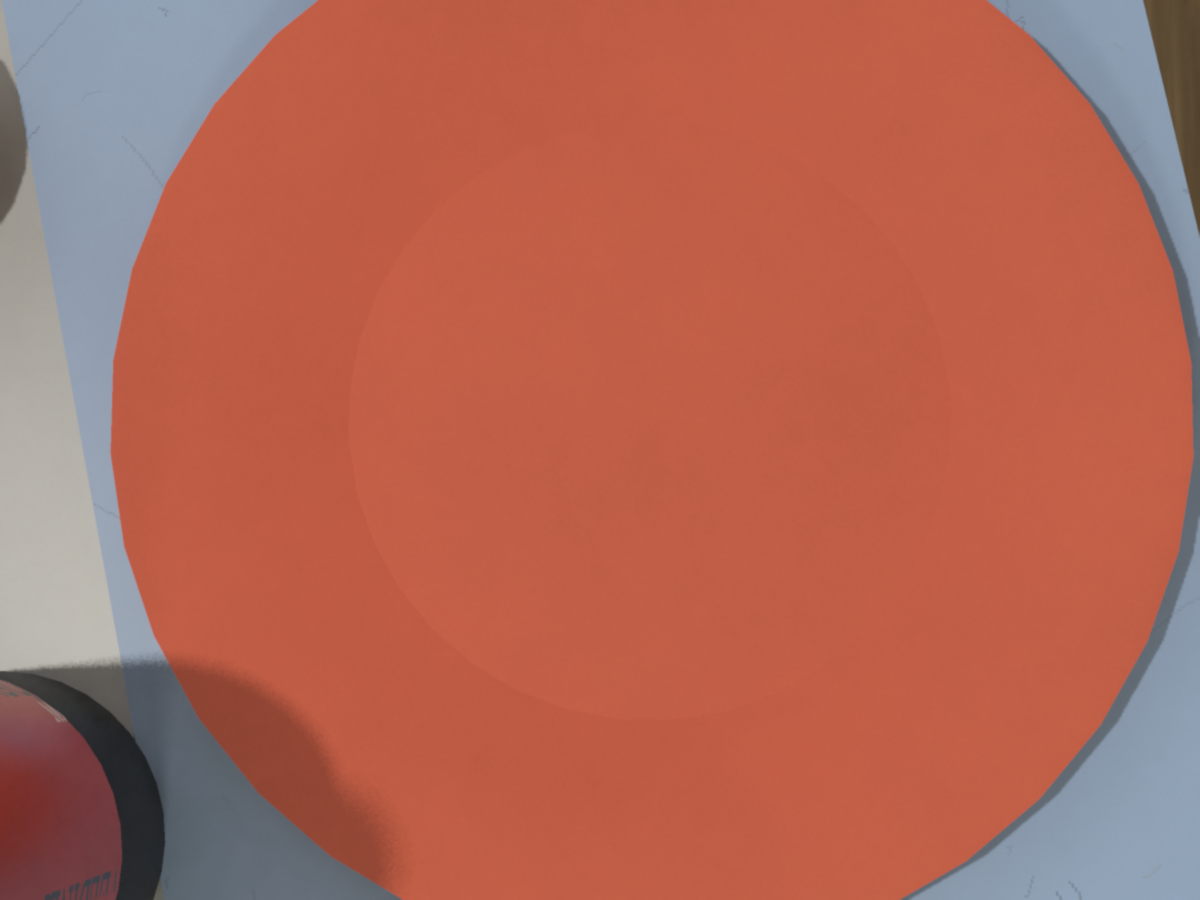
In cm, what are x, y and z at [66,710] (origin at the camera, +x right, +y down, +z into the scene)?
(-11.3, 5.5, 45.8)

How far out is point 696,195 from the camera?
495 mm

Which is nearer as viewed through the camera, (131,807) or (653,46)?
(131,807)

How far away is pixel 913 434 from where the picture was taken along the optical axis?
1.601 feet

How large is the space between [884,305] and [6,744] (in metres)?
0.216

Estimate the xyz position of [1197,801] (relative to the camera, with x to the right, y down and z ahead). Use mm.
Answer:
(134, 79, 482)

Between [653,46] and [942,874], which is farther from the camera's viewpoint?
[653,46]

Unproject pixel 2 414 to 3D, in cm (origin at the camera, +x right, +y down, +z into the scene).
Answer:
(-13.8, -0.8, 49.9)

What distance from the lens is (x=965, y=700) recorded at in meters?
0.473

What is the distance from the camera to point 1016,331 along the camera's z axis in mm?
484

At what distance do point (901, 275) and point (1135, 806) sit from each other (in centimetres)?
13.0

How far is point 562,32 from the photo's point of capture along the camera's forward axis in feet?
1.615

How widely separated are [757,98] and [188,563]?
0.545ft

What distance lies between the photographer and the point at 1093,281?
18.85 inches

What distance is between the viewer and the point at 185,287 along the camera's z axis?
48.3cm

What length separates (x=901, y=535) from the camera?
48.6cm

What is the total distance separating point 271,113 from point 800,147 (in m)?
0.120

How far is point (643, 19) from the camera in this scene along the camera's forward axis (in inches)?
19.36

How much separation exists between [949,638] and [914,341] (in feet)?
0.222

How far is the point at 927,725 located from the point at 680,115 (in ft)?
0.490
